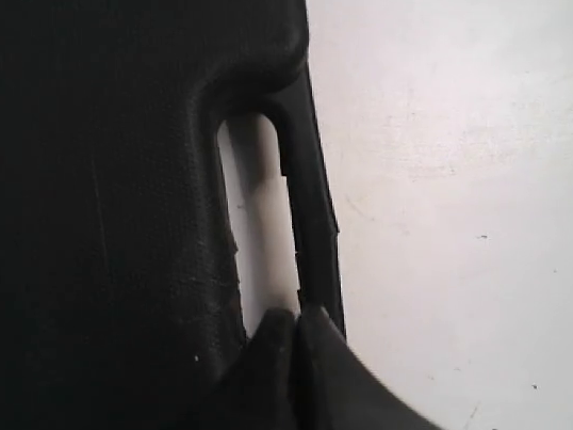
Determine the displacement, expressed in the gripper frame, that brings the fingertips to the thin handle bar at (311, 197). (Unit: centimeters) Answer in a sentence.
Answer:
The fingertips need to go 0 centimeters to the right, 2 centimeters up and 7 centimeters forward.
